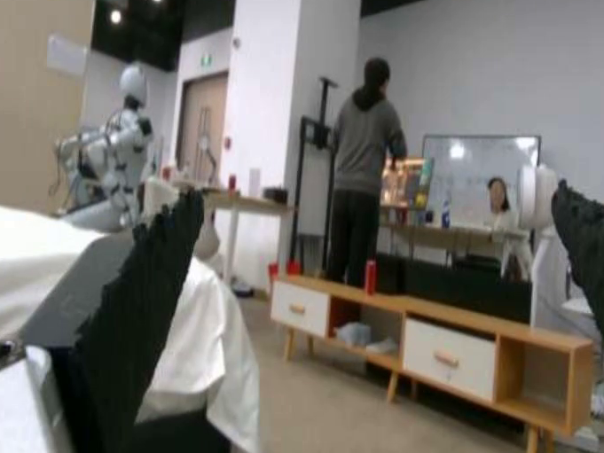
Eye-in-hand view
How much distance separates the camera from the surface at (405, 208)? No need to be exact.
11 ft

Which of the surface at (138, 142) or the low wooden cabinet at (443, 352) is the shorter distance from the camera?
The low wooden cabinet at (443, 352)

I'd like to know the distance between the surface at (83, 157) and the low wooden cabinet at (443, 352). No need to be exact.
7 ft

how far apart the surface at (450, 388) and the surface at (138, 142)
No need to be exact.
7 ft

The surface at (380, 74) from the surface at (273, 356), distance? No need to be exact.
5 ft

